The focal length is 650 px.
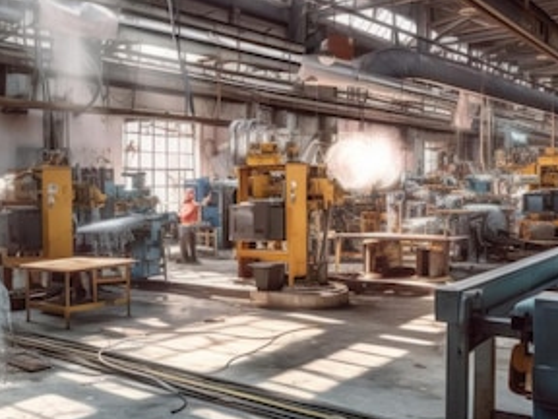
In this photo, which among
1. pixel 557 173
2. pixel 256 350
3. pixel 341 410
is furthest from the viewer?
pixel 557 173

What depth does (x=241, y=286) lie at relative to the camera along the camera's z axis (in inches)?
376

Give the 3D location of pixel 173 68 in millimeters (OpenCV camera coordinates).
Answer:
(-2035, -2681, 12232)

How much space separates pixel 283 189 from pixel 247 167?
0.62 m

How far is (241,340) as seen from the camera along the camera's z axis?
6.40 m

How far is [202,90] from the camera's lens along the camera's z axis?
13002mm

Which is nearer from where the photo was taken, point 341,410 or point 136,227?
point 341,410

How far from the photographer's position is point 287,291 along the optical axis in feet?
27.4

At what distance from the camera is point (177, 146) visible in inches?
675

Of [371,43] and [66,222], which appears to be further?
[371,43]

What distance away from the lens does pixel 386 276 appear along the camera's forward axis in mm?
10691

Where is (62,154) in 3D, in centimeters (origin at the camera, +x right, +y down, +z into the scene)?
(-304, -78, 878)

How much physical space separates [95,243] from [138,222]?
715mm

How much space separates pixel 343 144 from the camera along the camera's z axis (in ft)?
31.4

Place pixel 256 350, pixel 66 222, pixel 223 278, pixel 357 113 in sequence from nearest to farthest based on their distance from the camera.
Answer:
pixel 256 350
pixel 66 222
pixel 223 278
pixel 357 113

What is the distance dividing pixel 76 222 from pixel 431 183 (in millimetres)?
8906

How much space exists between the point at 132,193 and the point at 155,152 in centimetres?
585

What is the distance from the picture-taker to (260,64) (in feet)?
36.8

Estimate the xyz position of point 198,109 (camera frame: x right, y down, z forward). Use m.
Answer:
(-2.04, -2.50, 16.11)

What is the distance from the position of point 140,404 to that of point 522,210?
9943 millimetres

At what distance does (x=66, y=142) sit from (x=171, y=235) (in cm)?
416

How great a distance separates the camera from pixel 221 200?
46.4 ft

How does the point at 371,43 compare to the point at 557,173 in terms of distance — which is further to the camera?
the point at 371,43
